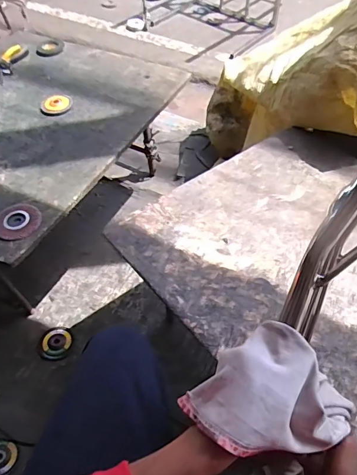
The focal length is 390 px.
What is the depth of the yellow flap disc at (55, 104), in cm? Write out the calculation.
Edges: (40, 105), (71, 105)
Actual size ≈ 8.3 cm
Size in pixels = 71 - 40 = 31 px
Depth = focal length * actual size / size in pixels = 390 * 8.3 / 31 = 104.4 cm
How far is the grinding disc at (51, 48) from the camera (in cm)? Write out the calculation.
Edges: (36, 51), (64, 45)
Actual size ≈ 9.0 cm
Size in pixels = sqrt((64 - 36)^2 + (51 - 45)^2) = 29 px
Depth = focal length * actual size / size in pixels = 390 * 9.0 / 29 = 121.0 cm
